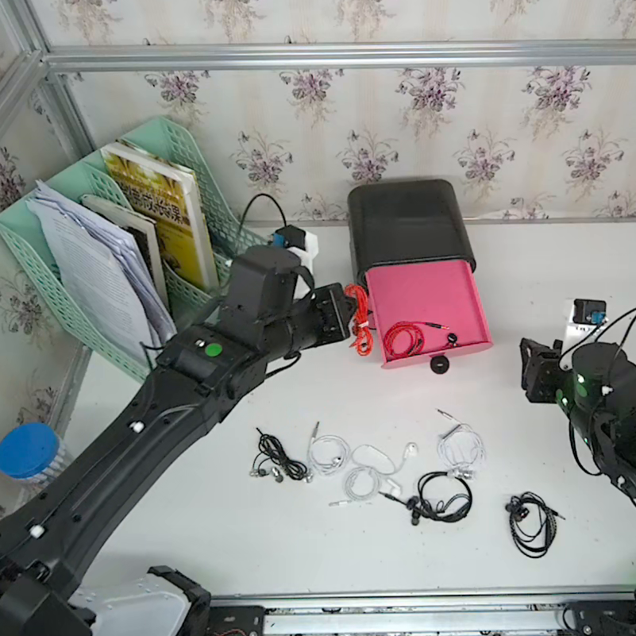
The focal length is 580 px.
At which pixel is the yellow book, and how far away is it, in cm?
(167, 193), 93.5 cm
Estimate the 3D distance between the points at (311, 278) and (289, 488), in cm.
43.3
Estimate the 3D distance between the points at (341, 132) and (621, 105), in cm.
52.5
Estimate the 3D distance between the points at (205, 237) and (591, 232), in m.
0.79
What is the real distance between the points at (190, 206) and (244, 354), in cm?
47.8
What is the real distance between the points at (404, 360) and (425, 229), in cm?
23.0
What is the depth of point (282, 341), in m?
0.62
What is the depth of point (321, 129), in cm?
110.6
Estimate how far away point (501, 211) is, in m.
1.26
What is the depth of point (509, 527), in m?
0.83
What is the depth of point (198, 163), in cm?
104.2
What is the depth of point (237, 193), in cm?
121.2
